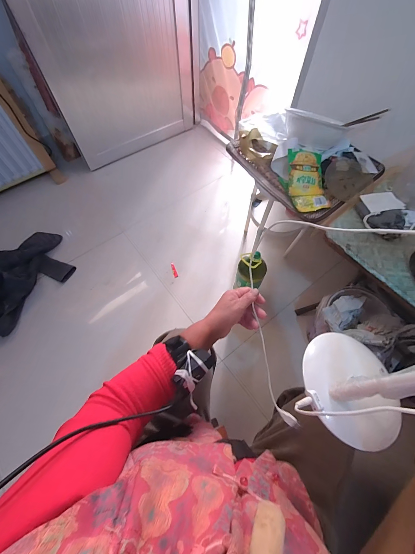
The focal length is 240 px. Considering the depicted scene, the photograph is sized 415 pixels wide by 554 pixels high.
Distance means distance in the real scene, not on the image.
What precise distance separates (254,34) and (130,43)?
58.9 centimetres

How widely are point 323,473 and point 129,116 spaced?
178.2 cm

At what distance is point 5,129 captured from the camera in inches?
46.97

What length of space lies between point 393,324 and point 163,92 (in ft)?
5.40

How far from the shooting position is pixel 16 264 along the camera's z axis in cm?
108.5

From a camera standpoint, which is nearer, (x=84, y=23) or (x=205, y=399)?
(x=205, y=399)

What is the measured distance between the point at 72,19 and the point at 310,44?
96.1 cm

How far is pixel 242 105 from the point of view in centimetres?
133.0

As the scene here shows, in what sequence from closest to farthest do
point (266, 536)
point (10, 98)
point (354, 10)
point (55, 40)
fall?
point (266, 536) → point (354, 10) → point (55, 40) → point (10, 98)

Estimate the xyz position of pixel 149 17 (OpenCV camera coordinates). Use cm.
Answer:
(-27.0, -120.3, 110.5)

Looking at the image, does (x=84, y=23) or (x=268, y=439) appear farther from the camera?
(x=84, y=23)

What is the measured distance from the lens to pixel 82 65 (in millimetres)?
1118

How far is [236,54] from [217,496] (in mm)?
1658

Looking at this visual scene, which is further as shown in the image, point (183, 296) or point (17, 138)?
point (17, 138)

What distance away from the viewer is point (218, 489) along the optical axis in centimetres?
25.8

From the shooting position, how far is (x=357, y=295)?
808mm

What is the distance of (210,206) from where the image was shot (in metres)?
1.35

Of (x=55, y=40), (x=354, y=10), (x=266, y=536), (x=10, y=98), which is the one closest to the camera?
(x=266, y=536)

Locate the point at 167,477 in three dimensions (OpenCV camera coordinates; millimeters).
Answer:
(-42, 212, 252)

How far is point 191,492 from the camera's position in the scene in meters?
0.24

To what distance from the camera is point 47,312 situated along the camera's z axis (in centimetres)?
114.2

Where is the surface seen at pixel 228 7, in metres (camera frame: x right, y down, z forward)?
(0.096, -1.247, 1.102)

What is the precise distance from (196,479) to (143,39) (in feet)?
5.49
